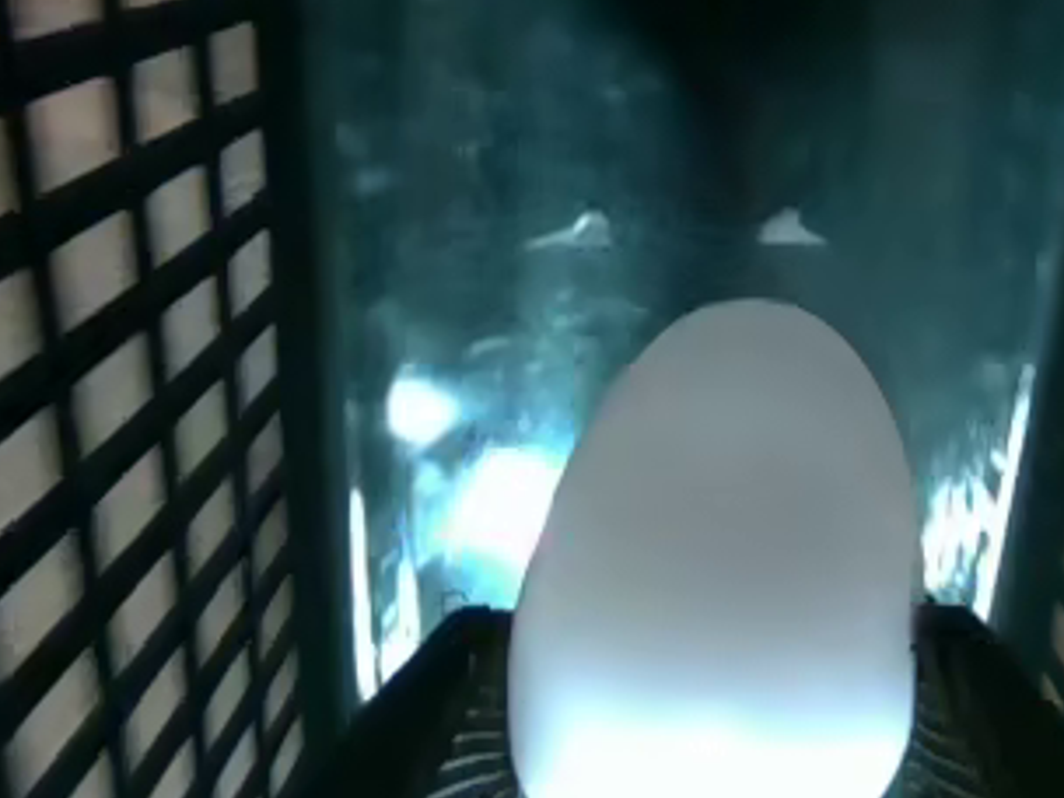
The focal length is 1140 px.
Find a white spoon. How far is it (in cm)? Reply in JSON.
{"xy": [715, 582], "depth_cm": 8.9}
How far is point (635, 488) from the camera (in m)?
0.091
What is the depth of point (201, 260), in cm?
11.7
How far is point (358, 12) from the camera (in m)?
0.136
